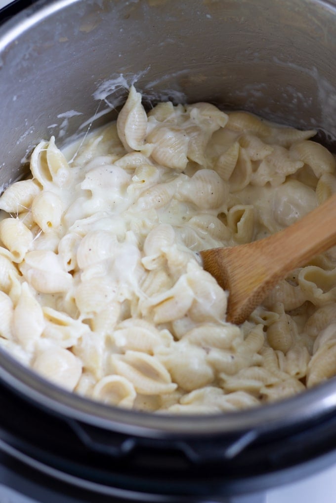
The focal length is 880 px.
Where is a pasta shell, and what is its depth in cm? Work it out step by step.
Location: (27, 318)
Opposite edges: (26, 282), (28, 349)
Size in the image = √((28 − 26)² + (349 − 282)²) = 67 px
Actual size ≈ 3.1 cm
Depth = focal length × actual size ÷ size in the image = 880 × 3.1 ÷ 67 = 40.7 cm
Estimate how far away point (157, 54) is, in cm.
48.0
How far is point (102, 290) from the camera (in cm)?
42.6
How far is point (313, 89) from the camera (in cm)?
47.7
